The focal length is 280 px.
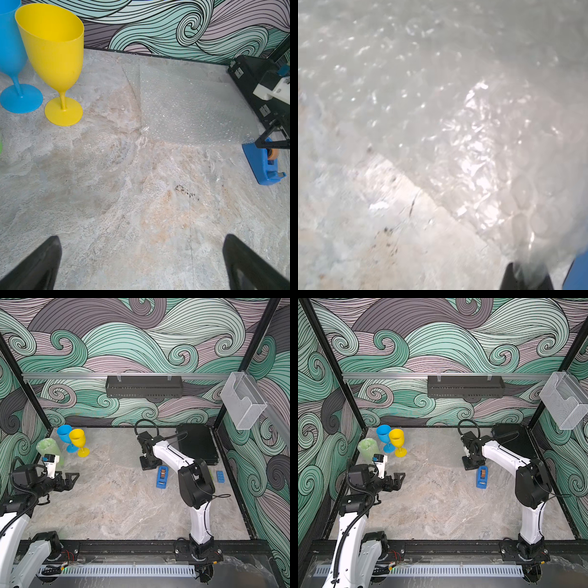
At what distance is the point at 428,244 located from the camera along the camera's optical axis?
0.195 metres

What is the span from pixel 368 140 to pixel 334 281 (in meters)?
0.103

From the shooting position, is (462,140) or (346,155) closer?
(462,140)

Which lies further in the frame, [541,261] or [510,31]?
[510,31]

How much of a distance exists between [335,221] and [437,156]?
0.266 ft

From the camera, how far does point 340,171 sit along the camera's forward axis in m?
0.191

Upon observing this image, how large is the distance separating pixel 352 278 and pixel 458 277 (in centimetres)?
7.1

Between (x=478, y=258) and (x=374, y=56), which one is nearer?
(x=374, y=56)

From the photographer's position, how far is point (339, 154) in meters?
0.187

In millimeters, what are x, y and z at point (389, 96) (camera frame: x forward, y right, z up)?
(160, -26, 24)

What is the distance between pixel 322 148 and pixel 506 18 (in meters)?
0.126

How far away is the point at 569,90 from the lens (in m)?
0.131

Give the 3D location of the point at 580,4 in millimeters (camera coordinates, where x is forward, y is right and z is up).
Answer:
(116, 63, 61)

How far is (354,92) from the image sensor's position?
16.6 centimetres

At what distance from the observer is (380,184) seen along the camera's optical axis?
188mm

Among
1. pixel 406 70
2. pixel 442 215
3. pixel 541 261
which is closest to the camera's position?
pixel 541 261

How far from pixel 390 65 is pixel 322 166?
75 millimetres

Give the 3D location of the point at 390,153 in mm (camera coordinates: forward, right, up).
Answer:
(176, -27, -4)

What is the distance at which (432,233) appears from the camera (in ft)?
0.629

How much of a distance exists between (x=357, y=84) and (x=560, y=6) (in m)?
0.110

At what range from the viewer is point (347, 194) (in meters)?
0.196

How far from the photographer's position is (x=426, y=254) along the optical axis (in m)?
0.199

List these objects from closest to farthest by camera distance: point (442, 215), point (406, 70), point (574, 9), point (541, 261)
point (541, 261), point (574, 9), point (406, 70), point (442, 215)
